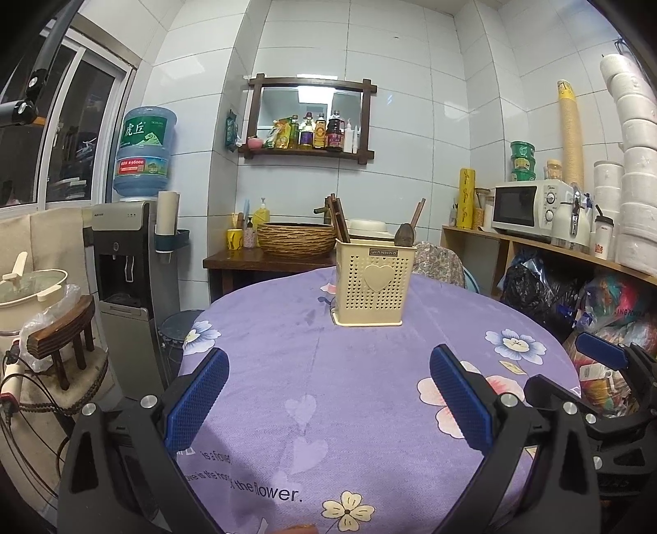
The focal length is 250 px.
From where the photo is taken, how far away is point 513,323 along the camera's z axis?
47.6 cm

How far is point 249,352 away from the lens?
347 millimetres

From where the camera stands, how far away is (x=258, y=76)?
115.0 cm

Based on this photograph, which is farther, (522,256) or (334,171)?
(334,171)

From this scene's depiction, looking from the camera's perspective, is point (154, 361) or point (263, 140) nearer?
point (154, 361)

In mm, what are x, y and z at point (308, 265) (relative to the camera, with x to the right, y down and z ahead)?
(-81, -41, 1005)

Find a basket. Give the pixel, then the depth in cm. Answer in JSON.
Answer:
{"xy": [296, 238], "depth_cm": 102.3}

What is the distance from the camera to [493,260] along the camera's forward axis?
1.205m

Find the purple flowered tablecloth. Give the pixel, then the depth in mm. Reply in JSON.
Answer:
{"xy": [329, 370], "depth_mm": 325}

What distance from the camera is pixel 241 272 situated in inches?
42.75

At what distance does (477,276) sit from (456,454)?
1.433m

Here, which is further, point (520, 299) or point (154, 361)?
point (154, 361)

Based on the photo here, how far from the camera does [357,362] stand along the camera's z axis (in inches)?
13.68

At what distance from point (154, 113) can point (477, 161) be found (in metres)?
1.786

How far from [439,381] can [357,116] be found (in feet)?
5.169

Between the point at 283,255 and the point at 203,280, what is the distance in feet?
1.296

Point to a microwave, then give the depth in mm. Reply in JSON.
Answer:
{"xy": [530, 208], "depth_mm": 817}

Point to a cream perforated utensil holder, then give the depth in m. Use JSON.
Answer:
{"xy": [373, 284], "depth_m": 0.444}

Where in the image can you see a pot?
(33,288)

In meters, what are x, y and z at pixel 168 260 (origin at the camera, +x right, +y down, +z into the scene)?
(-0.639, -0.062, 0.859)

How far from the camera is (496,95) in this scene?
967mm

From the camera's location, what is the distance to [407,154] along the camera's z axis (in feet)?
4.498

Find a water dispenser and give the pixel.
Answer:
[127, 271]
